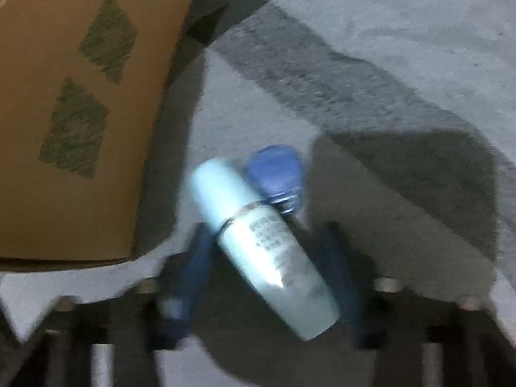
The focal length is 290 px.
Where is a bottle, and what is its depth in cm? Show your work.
Pixel: (255, 239)
Opposite edges: (236, 268), (288, 228)
Span in pixels = sqrt((288 - 236)**2 + (268 - 228)**2) = 66 px
Physical span ~ 2.5 cm
Depth = focal length * physical span / span in pixels = 290 * 2.5 / 66 = 11.0 cm
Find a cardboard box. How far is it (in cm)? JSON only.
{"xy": [21, 152], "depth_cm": 7.1}
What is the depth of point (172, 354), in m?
0.112
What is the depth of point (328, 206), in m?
0.128
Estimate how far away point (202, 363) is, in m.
0.109
